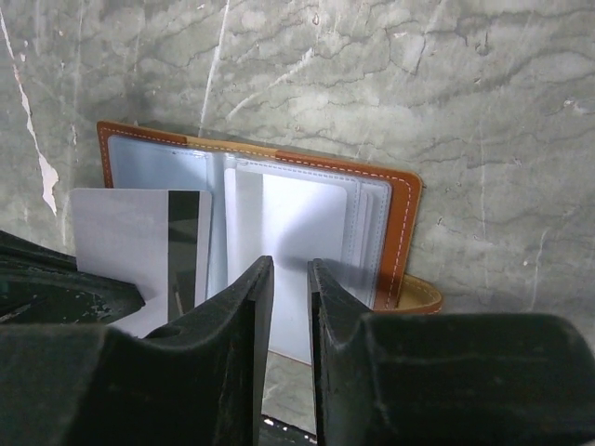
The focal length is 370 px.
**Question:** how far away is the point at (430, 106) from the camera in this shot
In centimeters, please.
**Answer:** 12.2cm

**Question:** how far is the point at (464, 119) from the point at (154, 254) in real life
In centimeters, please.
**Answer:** 13.5cm

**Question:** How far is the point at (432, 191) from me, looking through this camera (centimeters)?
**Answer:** 13.1cm

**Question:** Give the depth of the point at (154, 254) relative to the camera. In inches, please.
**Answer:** 6.3in

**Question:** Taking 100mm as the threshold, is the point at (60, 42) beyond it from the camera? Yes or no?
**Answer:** Yes

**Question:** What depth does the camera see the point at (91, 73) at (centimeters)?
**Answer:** 17.8cm

